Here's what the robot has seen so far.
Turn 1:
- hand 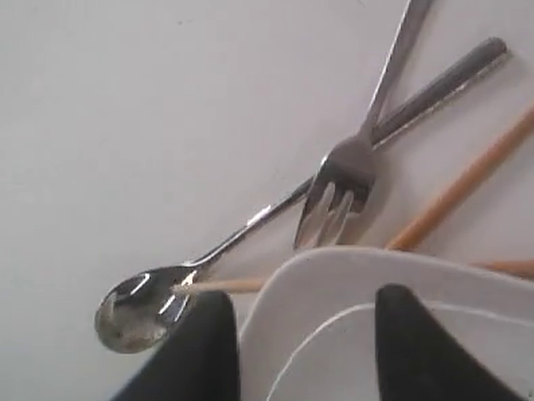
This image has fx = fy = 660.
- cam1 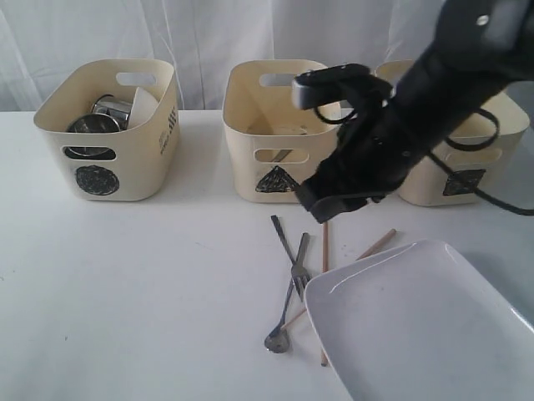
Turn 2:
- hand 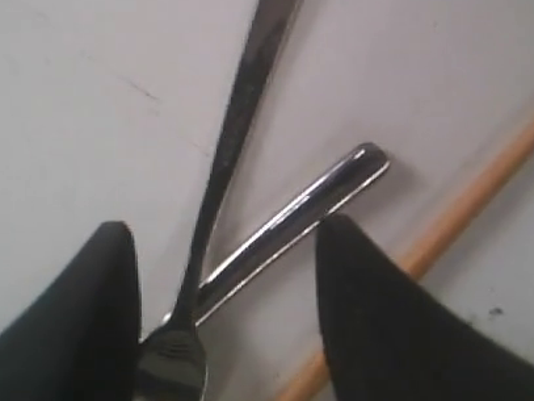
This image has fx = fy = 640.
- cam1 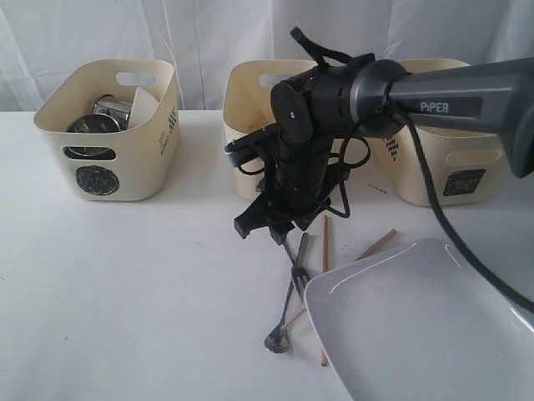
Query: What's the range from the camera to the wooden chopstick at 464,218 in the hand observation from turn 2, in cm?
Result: 17.9 cm.
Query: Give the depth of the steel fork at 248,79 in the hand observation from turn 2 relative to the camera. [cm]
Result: 16.2 cm.
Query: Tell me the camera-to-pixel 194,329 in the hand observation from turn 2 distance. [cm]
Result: 17.4 cm.
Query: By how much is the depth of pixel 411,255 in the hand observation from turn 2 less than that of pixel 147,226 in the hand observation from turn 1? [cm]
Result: 10.9 cm.
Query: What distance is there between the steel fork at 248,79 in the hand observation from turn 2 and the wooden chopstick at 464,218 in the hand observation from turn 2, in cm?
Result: 6.9 cm.
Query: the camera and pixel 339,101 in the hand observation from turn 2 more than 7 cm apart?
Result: Yep.
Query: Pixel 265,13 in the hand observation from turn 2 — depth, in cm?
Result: 16.0 cm.
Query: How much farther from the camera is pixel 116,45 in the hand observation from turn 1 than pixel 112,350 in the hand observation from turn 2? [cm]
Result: 20.1 cm.
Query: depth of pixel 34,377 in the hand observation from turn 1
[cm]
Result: 28.9 cm.
